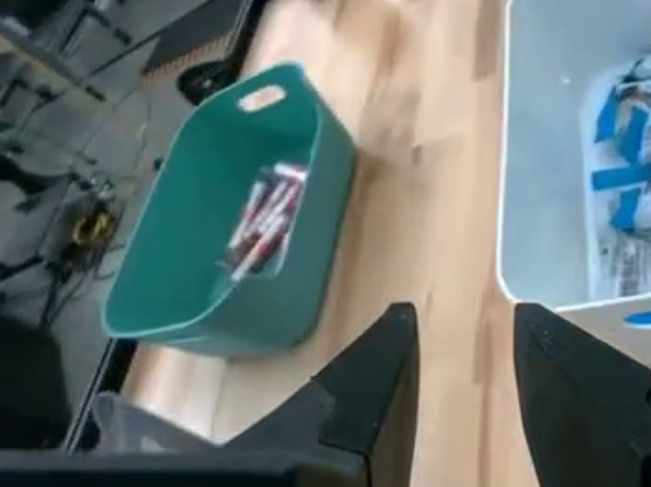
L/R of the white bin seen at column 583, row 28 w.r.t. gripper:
right
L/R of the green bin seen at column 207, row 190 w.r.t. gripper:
left
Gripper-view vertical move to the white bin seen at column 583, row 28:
up
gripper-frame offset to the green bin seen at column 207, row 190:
left: 17.9cm; down: 8.7cm; forward: 37.3cm
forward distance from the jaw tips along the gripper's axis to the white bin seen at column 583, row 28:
24.6cm
